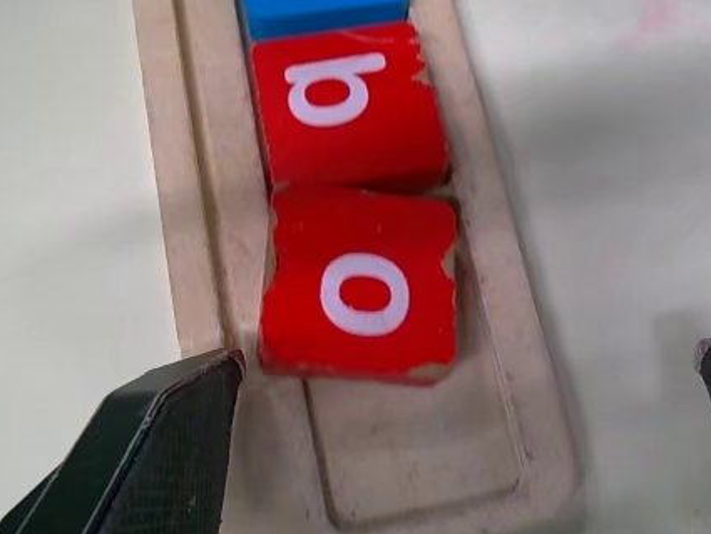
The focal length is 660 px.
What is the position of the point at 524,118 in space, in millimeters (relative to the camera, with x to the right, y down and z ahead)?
(36, -32, 140)

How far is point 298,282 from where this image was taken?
10.9cm

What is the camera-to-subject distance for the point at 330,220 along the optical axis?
0.373 ft

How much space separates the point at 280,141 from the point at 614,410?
7.9 cm

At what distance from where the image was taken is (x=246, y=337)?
12.0 cm

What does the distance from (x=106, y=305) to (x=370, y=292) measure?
0.061m

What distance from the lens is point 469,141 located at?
13.3 cm

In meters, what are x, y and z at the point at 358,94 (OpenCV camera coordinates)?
(0.001, -0.032, 0.126)

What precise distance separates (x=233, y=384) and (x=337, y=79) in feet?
0.203

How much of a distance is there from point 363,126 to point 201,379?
5.9cm

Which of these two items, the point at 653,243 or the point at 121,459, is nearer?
the point at 121,459

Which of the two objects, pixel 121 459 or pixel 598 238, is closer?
pixel 121 459

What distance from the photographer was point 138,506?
67mm

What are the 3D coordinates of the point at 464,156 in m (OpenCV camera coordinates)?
(0.022, -0.022, 0.132)

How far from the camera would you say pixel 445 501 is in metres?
0.108

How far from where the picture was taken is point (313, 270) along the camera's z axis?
0.361 ft

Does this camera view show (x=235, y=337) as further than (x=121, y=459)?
Yes

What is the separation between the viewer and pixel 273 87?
0.415 ft

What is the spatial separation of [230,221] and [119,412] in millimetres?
60

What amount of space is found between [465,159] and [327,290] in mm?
43

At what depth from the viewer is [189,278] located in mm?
126
